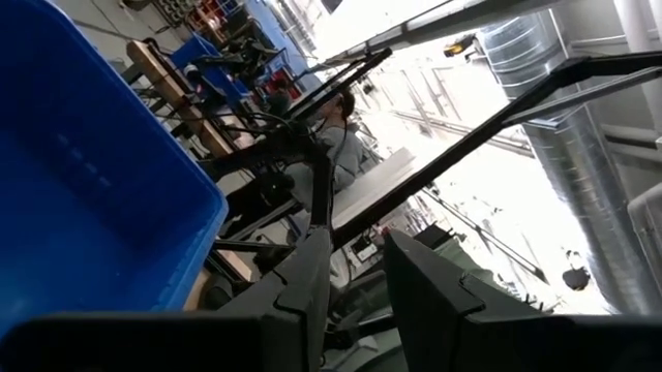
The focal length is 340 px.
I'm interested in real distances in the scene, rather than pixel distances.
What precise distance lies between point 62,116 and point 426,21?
91.39 inches

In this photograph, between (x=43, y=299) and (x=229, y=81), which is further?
(x=229, y=81)

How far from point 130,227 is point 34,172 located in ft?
0.56

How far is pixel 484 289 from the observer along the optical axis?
66mm

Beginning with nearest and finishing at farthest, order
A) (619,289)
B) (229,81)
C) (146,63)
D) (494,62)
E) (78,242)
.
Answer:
(78,242) → (146,63) → (229,81) → (494,62) → (619,289)

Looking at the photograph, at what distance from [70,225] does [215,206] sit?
0.755ft

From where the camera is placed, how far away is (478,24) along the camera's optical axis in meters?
1.85

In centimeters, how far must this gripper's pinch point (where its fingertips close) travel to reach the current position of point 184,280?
33.6

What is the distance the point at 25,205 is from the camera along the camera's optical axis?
1.651 feet

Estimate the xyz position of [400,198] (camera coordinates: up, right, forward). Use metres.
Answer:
(-0.025, 0.171, 0.851)

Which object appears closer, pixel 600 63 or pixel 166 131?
pixel 166 131

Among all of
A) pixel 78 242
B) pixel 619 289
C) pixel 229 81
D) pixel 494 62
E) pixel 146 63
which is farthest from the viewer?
pixel 619 289

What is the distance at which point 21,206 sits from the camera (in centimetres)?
49.7

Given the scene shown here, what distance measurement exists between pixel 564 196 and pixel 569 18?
136.5 centimetres

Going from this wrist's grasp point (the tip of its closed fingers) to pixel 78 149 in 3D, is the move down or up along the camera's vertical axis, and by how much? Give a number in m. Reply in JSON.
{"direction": "up", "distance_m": 0.088}

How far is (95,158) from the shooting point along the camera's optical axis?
583 mm

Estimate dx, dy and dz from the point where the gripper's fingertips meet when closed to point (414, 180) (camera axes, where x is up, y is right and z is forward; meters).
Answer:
(0.041, 0.195, 0.738)

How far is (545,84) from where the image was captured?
31.24 inches

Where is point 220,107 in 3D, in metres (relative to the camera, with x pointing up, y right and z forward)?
(0.460, -0.638, 1.901)

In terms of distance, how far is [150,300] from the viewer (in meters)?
0.36

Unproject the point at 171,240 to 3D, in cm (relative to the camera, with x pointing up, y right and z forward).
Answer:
(-9.1, -28.8, 59.3)

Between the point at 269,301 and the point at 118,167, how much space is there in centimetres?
64.9

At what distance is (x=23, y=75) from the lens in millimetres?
530

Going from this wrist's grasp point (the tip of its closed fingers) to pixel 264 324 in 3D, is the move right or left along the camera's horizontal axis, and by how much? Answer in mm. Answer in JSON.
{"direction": "left", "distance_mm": 18}

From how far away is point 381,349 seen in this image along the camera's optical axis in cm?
232.4

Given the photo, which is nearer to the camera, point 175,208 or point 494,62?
point 175,208

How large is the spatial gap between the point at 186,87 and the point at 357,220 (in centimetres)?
140.7
